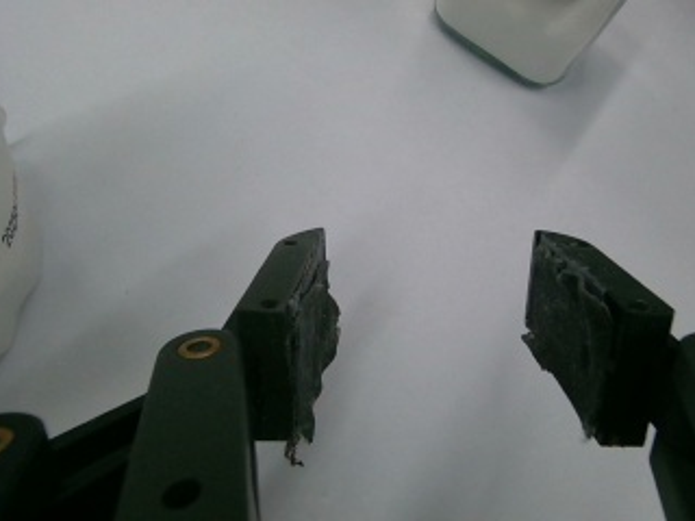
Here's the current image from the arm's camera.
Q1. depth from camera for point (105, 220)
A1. It's roughly 14.8 cm from the lens.

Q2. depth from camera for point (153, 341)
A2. It's roughly 13.5 cm from the lens.

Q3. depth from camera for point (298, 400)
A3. It's roughly 8.0 cm from the lens.

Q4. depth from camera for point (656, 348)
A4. It's roughly 7.1 cm from the lens.

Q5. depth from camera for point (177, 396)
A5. It's roughly 6.2 cm from the lens.

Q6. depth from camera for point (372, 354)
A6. It's roughly 14.4 cm from the lens.

